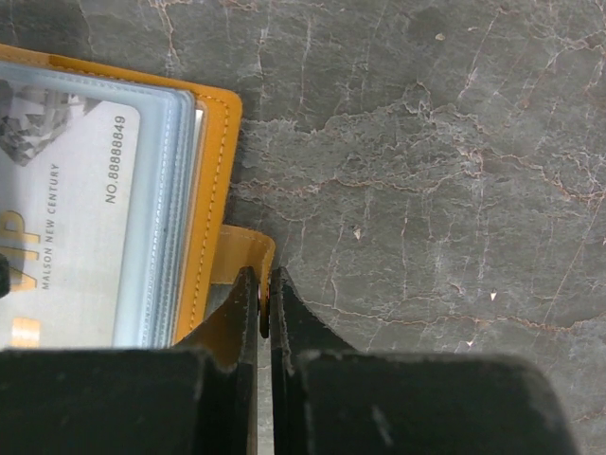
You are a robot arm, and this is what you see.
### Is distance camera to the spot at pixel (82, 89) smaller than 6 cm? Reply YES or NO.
NO

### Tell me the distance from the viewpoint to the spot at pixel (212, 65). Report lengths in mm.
The depth is 131 mm.

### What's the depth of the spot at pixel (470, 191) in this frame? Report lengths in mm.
Somewhere near 168 mm.

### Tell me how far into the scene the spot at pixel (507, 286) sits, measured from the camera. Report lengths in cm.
18.6 cm or so.

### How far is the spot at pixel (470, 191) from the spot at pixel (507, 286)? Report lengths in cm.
That's roughly 5.0 cm.

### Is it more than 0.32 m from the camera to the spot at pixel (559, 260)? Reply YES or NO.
NO

